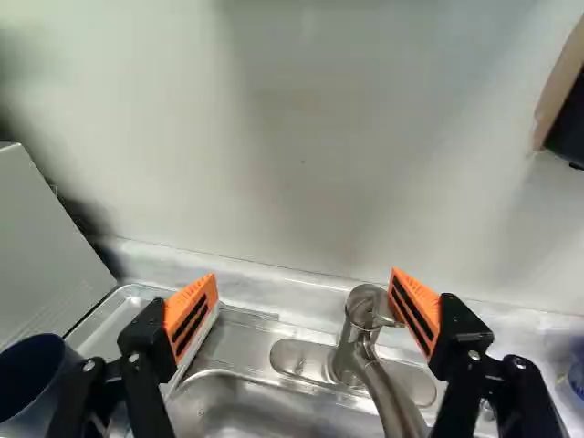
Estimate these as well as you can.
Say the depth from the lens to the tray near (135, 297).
The tray near (135, 297) lies at roughly 18.2 inches from the camera.
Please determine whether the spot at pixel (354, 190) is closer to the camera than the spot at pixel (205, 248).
yes
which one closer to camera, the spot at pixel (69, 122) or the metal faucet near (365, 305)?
Between the spot at pixel (69, 122) and the metal faucet near (365, 305), the lens is nearest to the metal faucet near (365, 305).
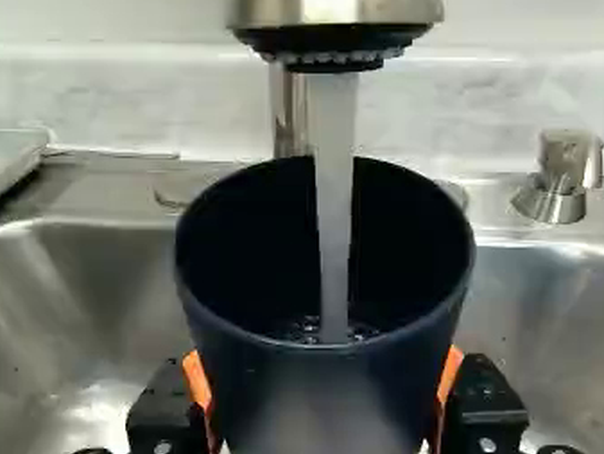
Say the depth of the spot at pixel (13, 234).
The spot at pixel (13, 234) lies at roughly 13.8 inches from the camera.
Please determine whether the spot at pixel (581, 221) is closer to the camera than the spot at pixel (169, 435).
no
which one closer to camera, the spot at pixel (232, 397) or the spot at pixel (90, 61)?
Between the spot at pixel (232, 397) and the spot at pixel (90, 61), the lens is nearest to the spot at pixel (232, 397).
